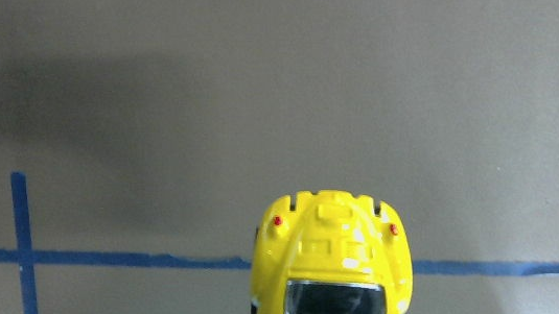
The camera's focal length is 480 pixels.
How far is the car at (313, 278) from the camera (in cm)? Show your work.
Physical span ≈ 5.0 cm
Edge pixels: (251, 278), (412, 278)
Span in pixels = 412 - 251 = 161 px
Depth = focal length × physical span / span in pixels = 480 × 5.0 / 161 = 14.9 cm
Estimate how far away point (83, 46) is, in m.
0.292
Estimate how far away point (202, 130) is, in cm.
29.7
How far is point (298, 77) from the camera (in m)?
0.289
